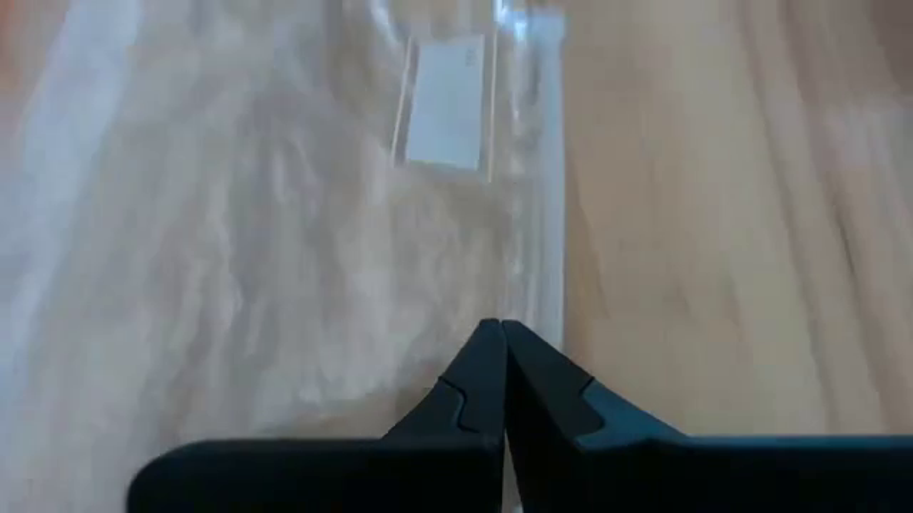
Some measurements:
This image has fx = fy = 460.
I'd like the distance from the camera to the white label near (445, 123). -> ~0.132 metres.
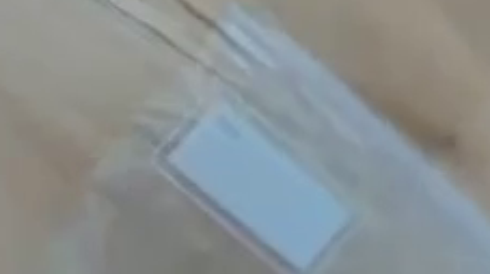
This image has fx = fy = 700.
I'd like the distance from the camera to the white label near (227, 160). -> ~0.183 metres.
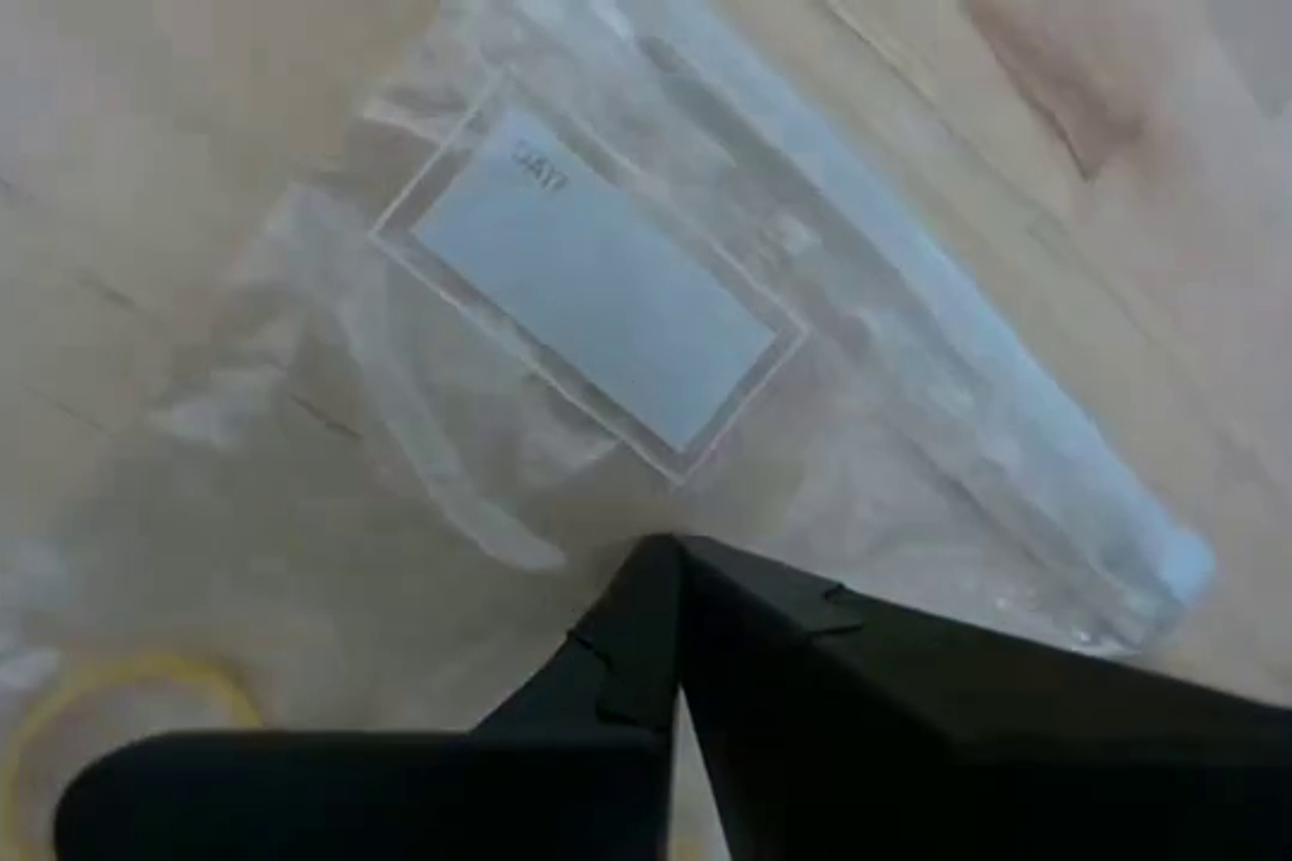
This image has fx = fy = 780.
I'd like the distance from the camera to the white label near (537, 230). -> ~0.093 metres.
